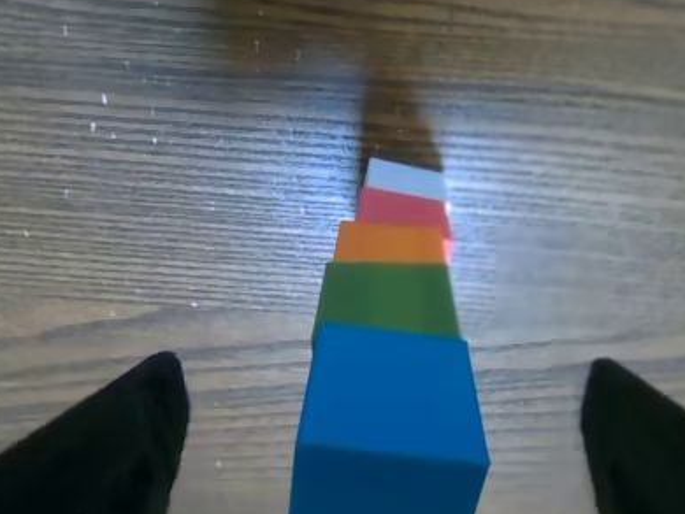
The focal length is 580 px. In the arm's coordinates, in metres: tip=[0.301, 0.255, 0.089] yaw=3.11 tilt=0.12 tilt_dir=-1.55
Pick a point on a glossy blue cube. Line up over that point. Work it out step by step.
Glossy blue cube: at (392, 449)
Going straight down, the gripper lands at: (382, 387)
Error right in the picture: about 0.002 m
Error up in the picture: about 0.010 m, ignoring height (the point only appears below the landing spot because of the viewpoint)
Picture right, in the arm's axes = (cos(yaw), sin(yaw)) = (cos(3.11), sin(3.11)) = (-1.000, 0.032)
Picture up, in the arm's axes = (-sin(yaw), cos(yaw)) = (-0.032, -1.000)
Move = error right * picture right + error up * picture up = 0.002 * (-1.000, 0.032) + 0.010 * (-0.032, -1.000) = (-0.002, -0.010) m
Target = tip + move = (0.301, 0.255) + (-0.002, -0.010) = (0.299, 0.245) m
Distance to move = sqrt((-0.002)^2 + (-0.010)^2) = 0.010 m
Lined up before the move (within 0.02 m)? 0.010 < 0.02, so yes
